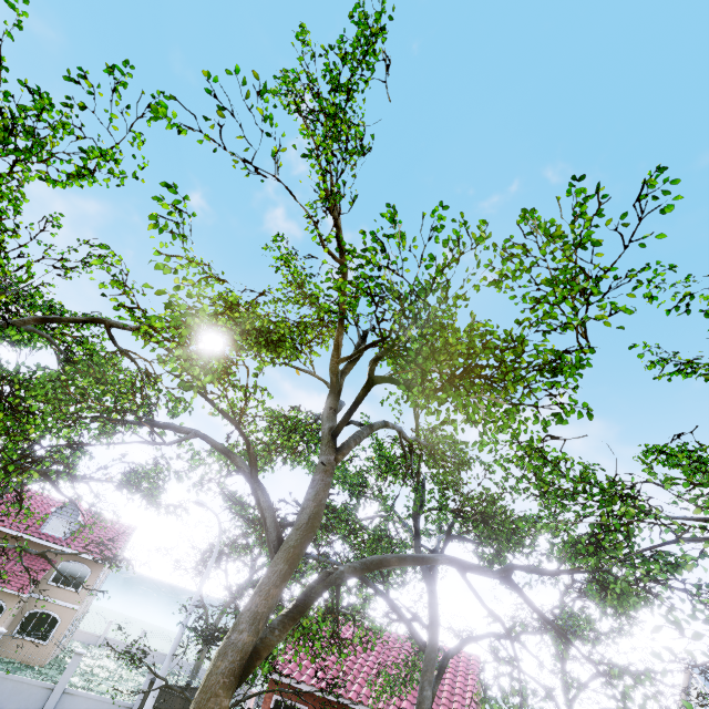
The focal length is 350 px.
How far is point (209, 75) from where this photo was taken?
4969mm

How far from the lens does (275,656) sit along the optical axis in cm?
755

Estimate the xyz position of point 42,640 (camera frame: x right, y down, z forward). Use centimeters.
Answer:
(-2095, 1924, 2381)

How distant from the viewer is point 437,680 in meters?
11.5

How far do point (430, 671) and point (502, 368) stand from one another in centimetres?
1105

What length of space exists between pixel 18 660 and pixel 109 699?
11.8m

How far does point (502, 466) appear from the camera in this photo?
955 cm

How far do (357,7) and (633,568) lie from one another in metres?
13.2

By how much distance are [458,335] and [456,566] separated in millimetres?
4302

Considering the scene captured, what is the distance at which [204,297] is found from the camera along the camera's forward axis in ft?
17.8

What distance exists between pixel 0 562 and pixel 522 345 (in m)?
35.2

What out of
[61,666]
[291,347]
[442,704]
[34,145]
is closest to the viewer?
[34,145]

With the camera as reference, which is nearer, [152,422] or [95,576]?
[152,422]

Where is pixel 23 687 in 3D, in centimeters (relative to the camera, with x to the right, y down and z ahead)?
(-1514, 1525, 1623)

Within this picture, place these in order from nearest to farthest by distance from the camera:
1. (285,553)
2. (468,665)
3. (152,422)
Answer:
(285,553) < (152,422) < (468,665)

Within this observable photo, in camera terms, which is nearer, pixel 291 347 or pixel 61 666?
pixel 291 347

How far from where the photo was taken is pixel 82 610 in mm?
28453

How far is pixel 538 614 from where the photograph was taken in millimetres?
6645

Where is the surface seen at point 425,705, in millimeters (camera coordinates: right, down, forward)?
(2167, 10632, 10750)

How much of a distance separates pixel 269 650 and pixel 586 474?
7293mm

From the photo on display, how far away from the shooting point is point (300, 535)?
226 inches

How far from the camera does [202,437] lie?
8.83 metres

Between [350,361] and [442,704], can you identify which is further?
[442,704]
